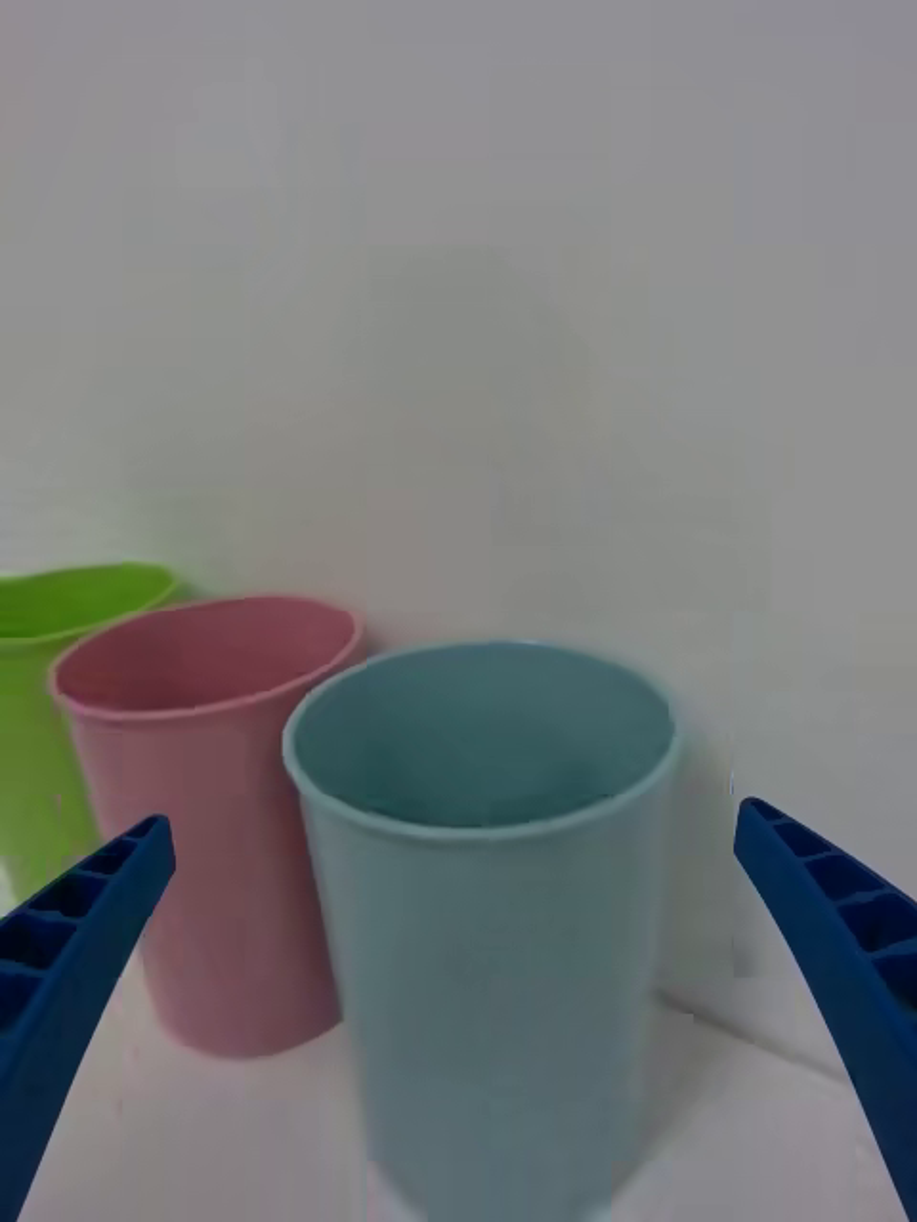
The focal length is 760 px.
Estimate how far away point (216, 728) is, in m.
0.35
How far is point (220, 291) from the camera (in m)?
0.45
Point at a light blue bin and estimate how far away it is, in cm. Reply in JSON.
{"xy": [488, 896], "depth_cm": 26.0}
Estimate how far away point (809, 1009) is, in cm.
39.0
